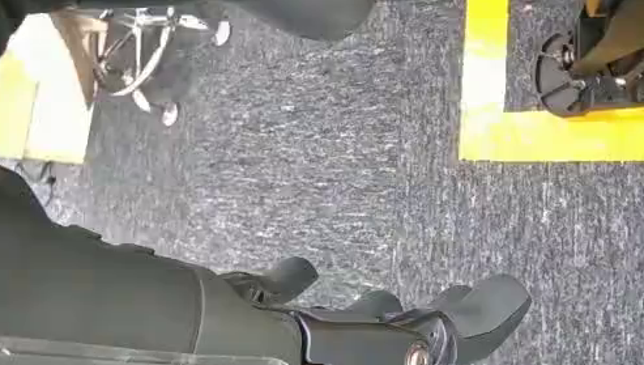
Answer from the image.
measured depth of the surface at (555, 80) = 0.634 meters
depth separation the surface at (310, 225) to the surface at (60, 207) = 0.648 meters
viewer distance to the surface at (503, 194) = 0.690 meters
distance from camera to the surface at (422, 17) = 0.798 meters
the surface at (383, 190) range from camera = 0.823 meters
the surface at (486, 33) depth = 0.723 meters
